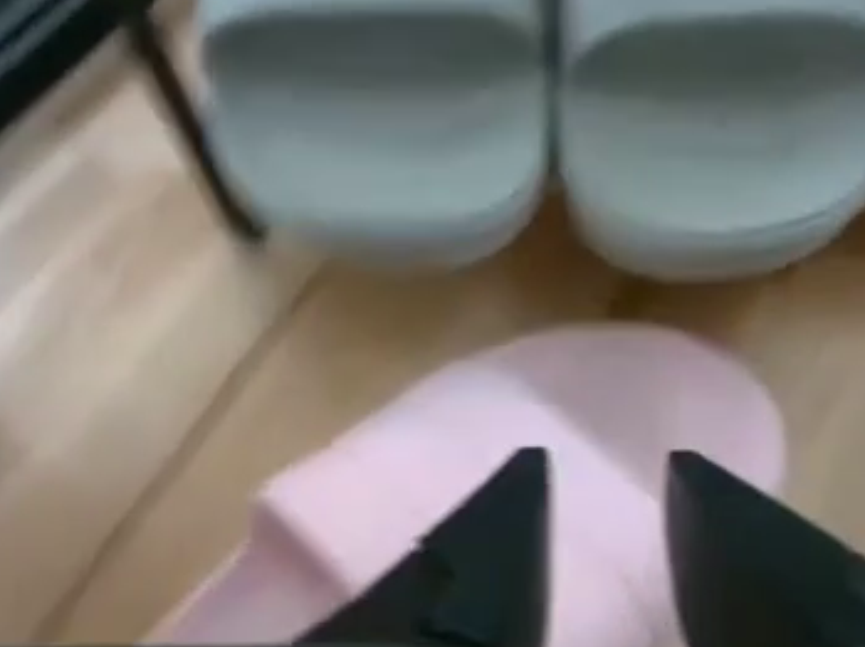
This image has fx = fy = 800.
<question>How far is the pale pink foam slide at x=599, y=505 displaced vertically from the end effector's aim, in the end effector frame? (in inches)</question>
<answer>Down: 1.9 in</answer>
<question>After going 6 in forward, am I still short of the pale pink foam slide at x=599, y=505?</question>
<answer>Nope</answer>
